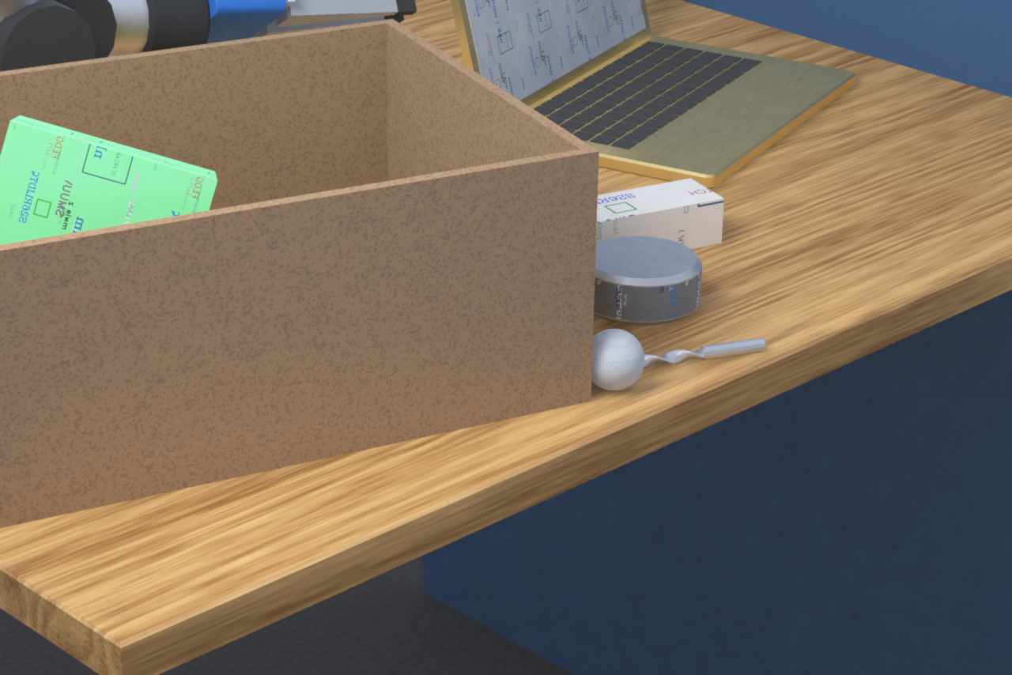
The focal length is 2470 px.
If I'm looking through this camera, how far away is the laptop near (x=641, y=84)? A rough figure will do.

2.1 meters

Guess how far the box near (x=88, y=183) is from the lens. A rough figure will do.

1.4 meters

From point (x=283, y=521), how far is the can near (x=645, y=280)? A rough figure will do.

0.4 meters

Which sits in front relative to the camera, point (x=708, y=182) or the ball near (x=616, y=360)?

The ball near (x=616, y=360)

